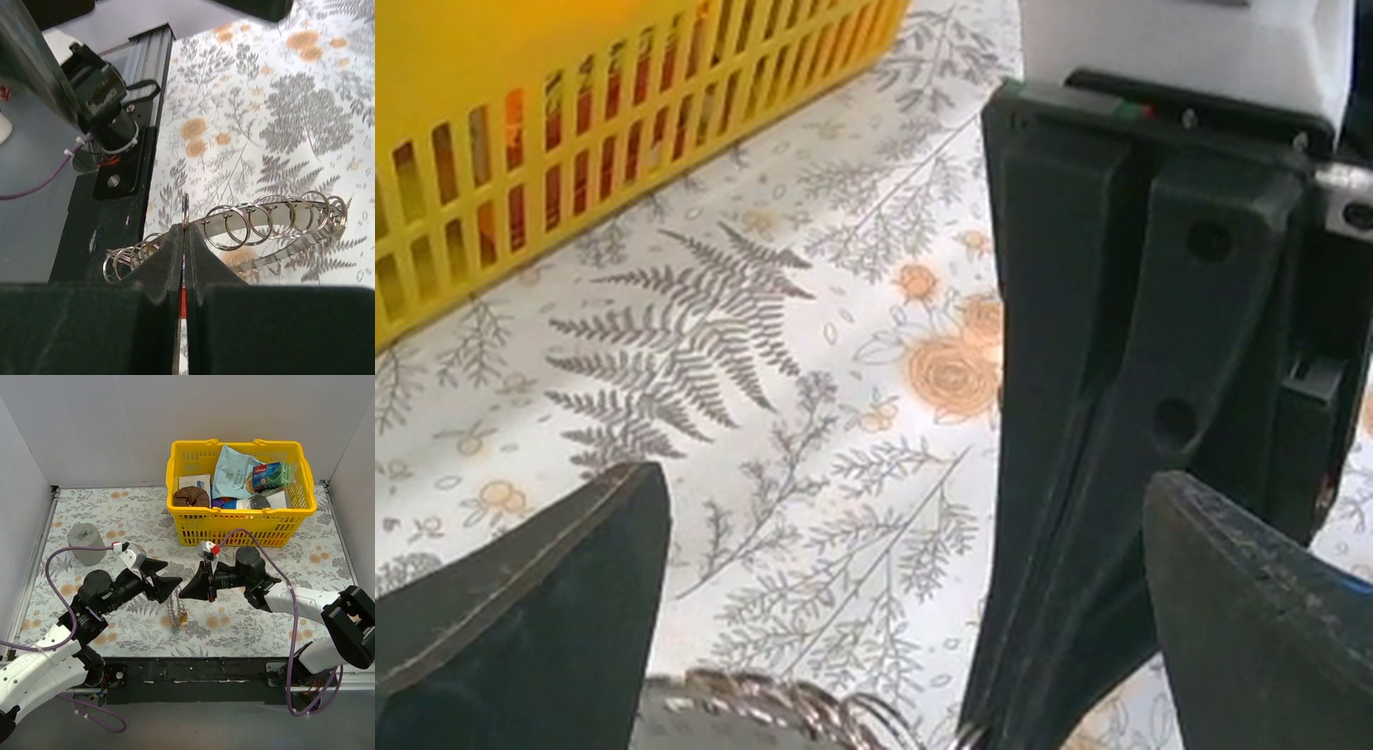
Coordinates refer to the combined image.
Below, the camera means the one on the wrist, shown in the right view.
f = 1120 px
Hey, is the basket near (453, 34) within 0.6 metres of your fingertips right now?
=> Yep
